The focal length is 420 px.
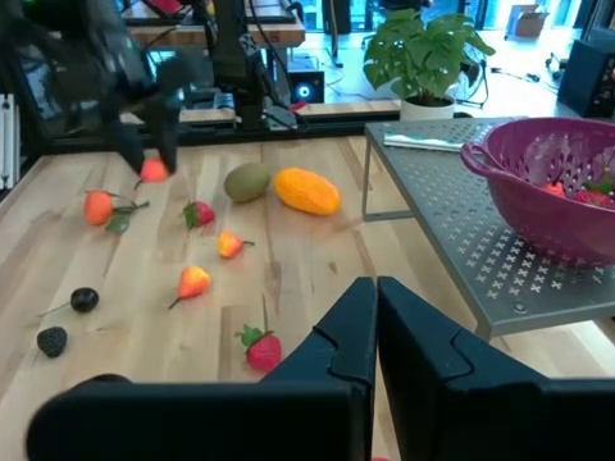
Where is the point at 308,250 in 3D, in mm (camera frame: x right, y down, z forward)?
(2, 24, 523)

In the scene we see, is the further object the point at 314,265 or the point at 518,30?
the point at 518,30

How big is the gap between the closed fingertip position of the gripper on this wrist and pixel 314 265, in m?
0.39

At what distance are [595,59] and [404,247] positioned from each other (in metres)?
3.27

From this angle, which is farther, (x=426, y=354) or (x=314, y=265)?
(x=314, y=265)

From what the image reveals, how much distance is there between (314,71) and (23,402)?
2.37 m

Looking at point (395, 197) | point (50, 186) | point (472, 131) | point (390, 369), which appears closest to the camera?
point (390, 369)

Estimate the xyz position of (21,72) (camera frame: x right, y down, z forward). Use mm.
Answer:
(-442, -245, 679)

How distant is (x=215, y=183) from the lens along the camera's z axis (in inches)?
26.00

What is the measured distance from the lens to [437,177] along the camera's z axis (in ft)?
1.28

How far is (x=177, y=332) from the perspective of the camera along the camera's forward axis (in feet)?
1.39

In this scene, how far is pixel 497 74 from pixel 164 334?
409.4 cm

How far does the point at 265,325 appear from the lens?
42.7cm

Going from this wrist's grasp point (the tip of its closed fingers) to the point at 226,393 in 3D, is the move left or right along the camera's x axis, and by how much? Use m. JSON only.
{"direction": "left", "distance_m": 0.026}

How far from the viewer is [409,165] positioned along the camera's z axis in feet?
1.34

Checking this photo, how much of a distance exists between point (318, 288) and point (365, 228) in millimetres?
128

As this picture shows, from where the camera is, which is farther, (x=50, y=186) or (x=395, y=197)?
(x=50, y=186)

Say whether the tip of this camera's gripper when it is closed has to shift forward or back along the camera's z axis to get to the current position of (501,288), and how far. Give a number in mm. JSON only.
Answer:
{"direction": "forward", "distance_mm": 159}

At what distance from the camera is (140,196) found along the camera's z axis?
63.7cm

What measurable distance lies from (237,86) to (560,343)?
0.60 metres

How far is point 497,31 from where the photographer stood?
461.5cm

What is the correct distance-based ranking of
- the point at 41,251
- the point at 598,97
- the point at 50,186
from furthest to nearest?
the point at 598,97 → the point at 50,186 → the point at 41,251

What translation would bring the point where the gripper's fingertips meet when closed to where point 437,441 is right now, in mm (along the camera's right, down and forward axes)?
(0, 13, -48)

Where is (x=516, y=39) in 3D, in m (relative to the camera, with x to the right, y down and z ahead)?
(2.385, -2.184, 4.529)

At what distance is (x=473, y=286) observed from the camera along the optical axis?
10.67 inches

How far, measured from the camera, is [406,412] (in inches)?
3.01

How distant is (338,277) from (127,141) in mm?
274
